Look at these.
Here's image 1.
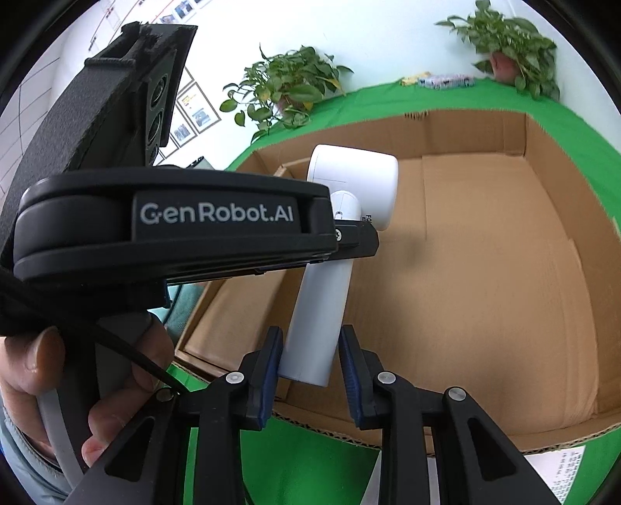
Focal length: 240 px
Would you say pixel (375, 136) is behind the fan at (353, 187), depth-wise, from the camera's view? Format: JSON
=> {"value": true}
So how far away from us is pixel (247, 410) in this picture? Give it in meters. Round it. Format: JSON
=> {"value_m": 0.07}
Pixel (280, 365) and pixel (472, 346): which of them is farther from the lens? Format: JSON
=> {"value": "pixel (472, 346)"}
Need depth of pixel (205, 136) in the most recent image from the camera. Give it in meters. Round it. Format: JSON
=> {"value_m": 1.29}
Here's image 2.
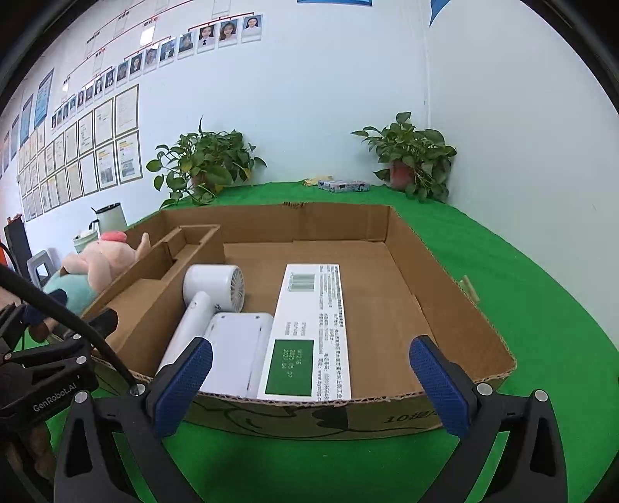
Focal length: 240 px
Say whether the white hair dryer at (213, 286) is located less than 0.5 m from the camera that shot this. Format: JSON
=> {"value": true}
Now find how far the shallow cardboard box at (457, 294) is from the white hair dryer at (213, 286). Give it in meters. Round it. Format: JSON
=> {"value_m": 0.23}
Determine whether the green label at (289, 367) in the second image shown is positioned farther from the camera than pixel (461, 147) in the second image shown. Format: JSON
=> {"value": false}
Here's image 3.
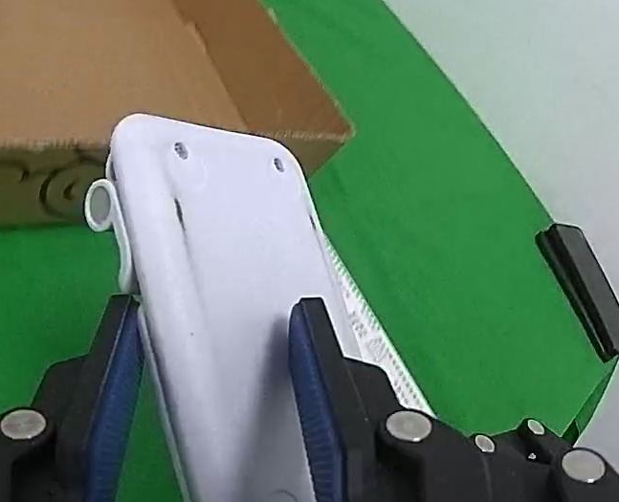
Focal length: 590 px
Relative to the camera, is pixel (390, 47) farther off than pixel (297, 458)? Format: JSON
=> {"value": true}
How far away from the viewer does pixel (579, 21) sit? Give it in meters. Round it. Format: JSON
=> {"value_m": 0.62}
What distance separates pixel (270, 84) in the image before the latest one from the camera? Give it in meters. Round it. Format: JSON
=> {"value_m": 0.91}
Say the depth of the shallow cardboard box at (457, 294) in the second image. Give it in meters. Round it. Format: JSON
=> {"value_m": 0.18}
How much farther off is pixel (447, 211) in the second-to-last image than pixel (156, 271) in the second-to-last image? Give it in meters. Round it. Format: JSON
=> {"value_m": 0.45}
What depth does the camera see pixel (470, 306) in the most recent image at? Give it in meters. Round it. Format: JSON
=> {"value_m": 0.47}
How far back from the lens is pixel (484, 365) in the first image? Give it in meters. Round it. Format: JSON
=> {"value_m": 0.13}
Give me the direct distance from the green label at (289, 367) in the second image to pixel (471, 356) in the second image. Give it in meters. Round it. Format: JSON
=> {"value_m": 0.14}
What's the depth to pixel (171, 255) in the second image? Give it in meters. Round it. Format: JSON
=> {"value_m": 0.31}
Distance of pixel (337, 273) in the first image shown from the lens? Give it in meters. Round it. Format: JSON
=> {"value_m": 0.12}
